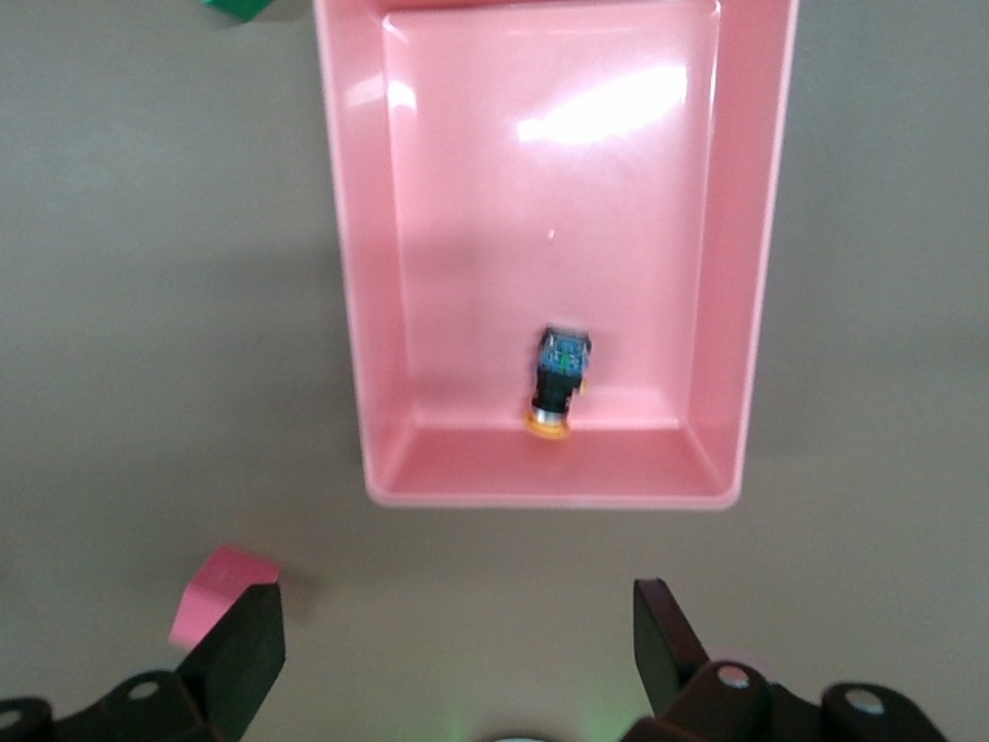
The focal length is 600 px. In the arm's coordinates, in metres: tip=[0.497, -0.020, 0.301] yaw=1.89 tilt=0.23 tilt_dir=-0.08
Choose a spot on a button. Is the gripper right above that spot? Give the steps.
Button: pixel (560, 379)
Spot straight below the gripper: (516, 321)
Offset right in the image ≈ 0.033 m
Offset up in the image ≈ -0.035 m
Image right, in the arm's axes = (cos(yaw), sin(yaw)) = (cos(1.89), sin(1.89)) = (-0.314, 0.949)
Image up, in the arm's axes = (-sin(yaw), cos(yaw)) = (-0.949, -0.314)
Move = offset right × image right + offset up × image up = 0.033 × (-0.314, 0.949) + (-0.035) × (-0.949, -0.314) = (0.023, 0.042) m
New position = tip + move = (0.497, -0.020) + (0.023, 0.042) = (0.520, 0.022) m
Distance to move = √(0.023² + 0.042²) = 0.048 m
Lined up (within 0.02 m)? 0.048 ≥ 0.02, so no
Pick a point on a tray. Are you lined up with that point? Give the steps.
Tray: pixel (541, 232)
Spot straight below the gripper: (516, 321)
Offset right in the image ≈ 0.018 m
Offset up in the image ≈ 0.066 m
Image right, in the arm's axes = (cos(yaw), sin(yaw)) = (cos(1.89), sin(1.89)) = (-0.314, 0.949)
Image up, in the arm's axes = (-sin(yaw), cos(yaw)) = (-0.949, -0.314)
Move = offset right × image right + offset up × image up = 0.018 × (-0.314, 0.949) + 0.066 × (-0.949, -0.314) = (-0.068, -0.004) m
New position = tip + move = (0.497, -0.020) + (-0.068, -0.004) = (0.429, -0.024) m
Distance to move = √((-0.068)² + (-0.004)²) = 0.068 m
Lined up (within 0.02 m)? 0.068 ≥ 0.02, so no
